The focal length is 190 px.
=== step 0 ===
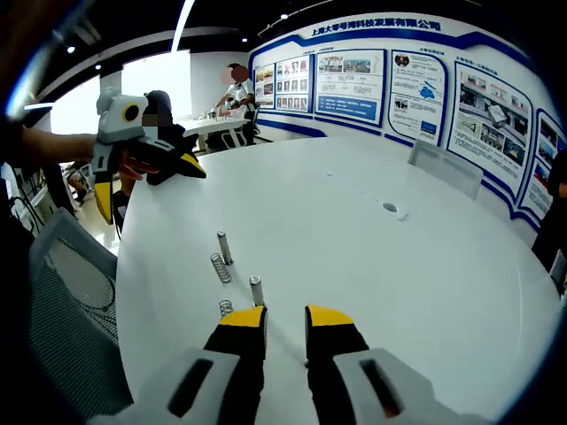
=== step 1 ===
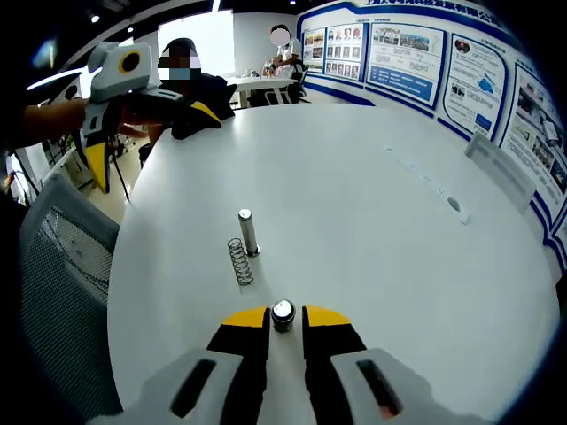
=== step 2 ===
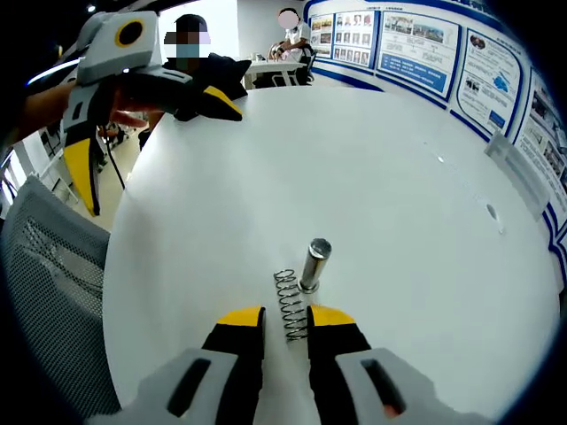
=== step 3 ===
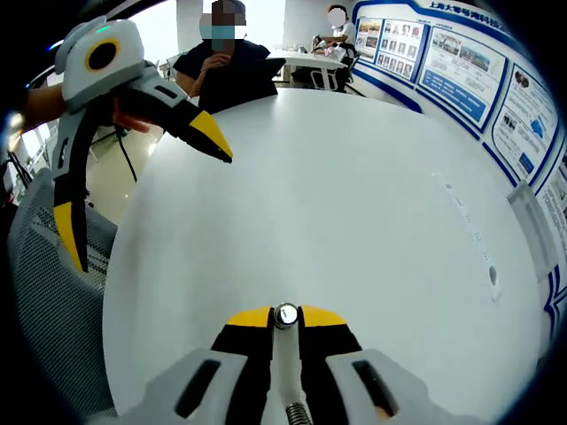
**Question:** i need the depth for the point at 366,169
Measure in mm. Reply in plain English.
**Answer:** 274 millimetres or so.

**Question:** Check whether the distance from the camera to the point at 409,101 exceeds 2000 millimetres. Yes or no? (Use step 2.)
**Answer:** No.

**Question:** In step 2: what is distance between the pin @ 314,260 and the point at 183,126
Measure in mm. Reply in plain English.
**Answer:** Approximately 424 millimetres.

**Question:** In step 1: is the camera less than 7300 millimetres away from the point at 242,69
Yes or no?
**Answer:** Yes.

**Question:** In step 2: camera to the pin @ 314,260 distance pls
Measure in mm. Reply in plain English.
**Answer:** I'd say 90 millimetres.

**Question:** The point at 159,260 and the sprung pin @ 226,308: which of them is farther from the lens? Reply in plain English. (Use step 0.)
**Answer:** Farther: the point at 159,260

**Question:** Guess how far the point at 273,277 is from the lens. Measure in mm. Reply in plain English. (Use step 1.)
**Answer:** 180 millimetres, roughly.

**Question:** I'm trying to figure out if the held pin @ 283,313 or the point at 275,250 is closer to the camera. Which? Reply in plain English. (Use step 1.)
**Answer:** Looks like the held pin @ 283,313.

